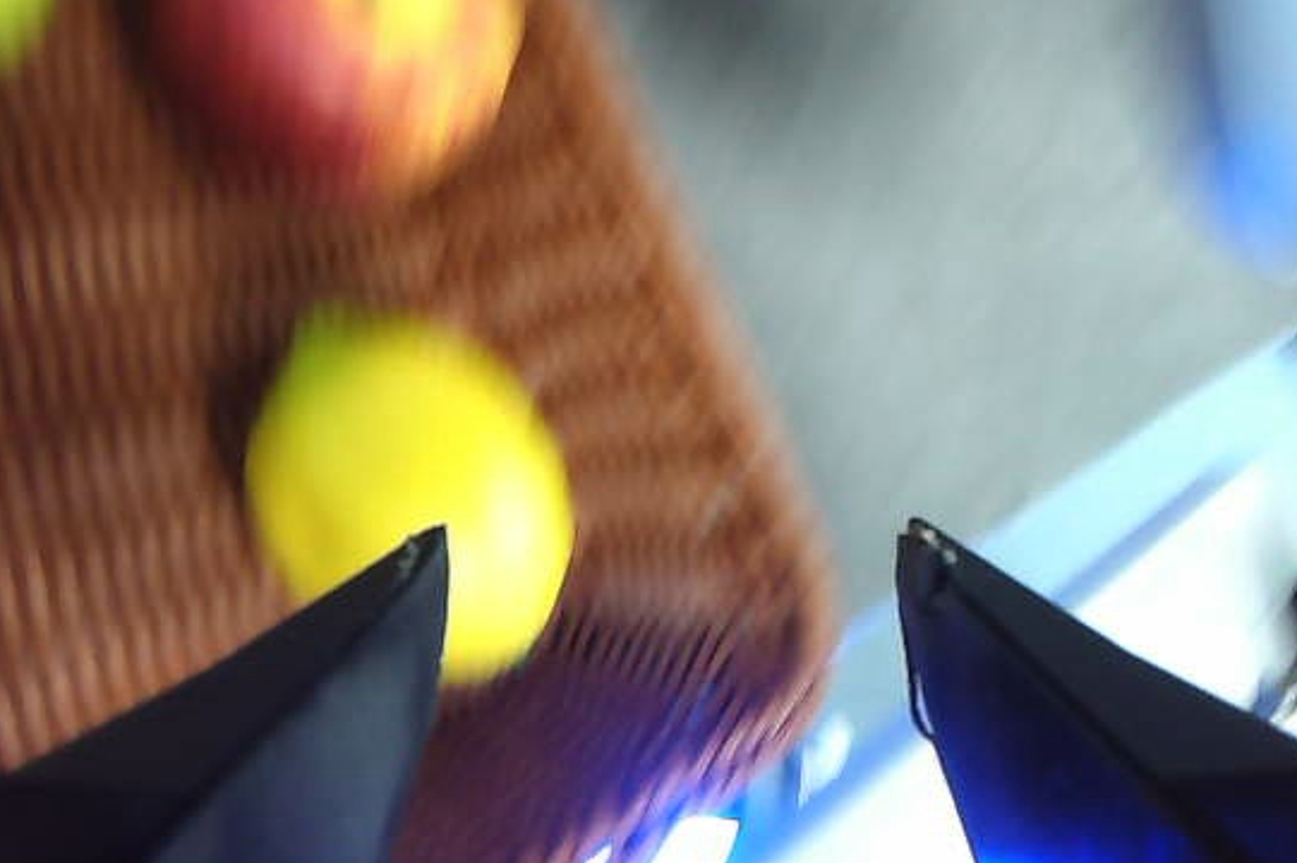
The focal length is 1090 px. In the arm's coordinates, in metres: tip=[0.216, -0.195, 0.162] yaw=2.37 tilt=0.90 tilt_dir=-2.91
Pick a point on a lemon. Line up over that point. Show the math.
Lemon: at (408, 468)
Spot straight below the gripper: (676, 559)
Error right in the image ≈ 0.002 m
Error up in the image ≈ 0.033 m
Image right, in the arm's axes = (cos(yaw), sin(yaw)) = (cos(2.37), sin(2.37)) = (-0.717, 0.697)
Image up, in the arm's axes = (-sin(yaw), cos(yaw)) = (-0.697, -0.717)
Move = error right * image right + error up * image up = 0.002 * (-0.717, 0.697) + 0.033 * (-0.697, -0.717) = (-0.024, -0.022) m
Goal = tip + move = (0.216, -0.195) + (-0.024, -0.022) = (0.192, -0.217) m
Distance to move = sqrt((-0.024)^2 + (-0.022)^2) = 0.033 m
Lined up before the move (within 0.02 m)? 0.033 >= 0.02, so no
